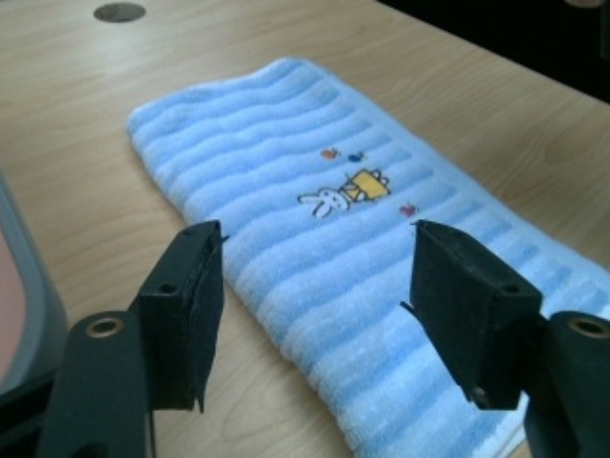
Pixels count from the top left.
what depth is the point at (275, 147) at Around 0.252 metres.
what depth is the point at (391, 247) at Around 0.215 metres.
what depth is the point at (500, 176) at Around 0.280 metres.
